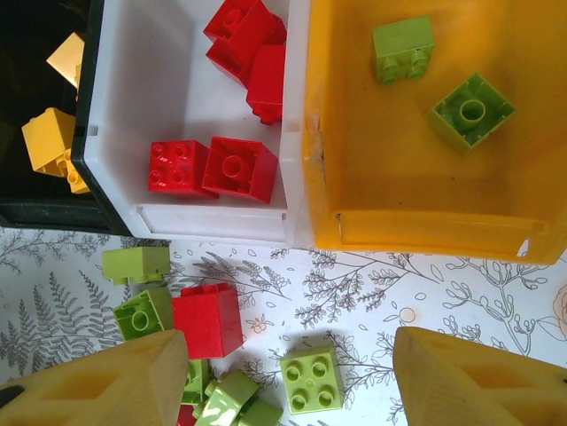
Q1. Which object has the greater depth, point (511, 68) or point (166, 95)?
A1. point (166, 95)

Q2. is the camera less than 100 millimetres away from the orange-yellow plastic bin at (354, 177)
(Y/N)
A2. N.

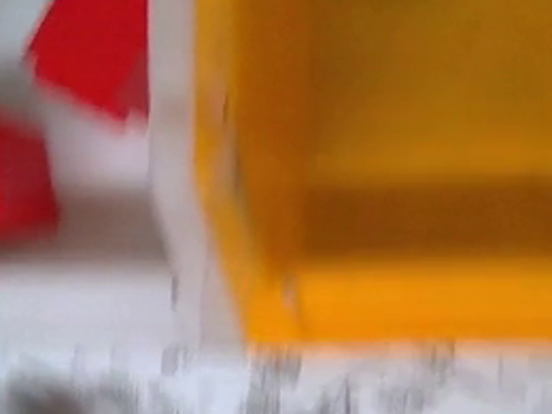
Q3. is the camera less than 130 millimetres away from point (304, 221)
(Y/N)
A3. N.

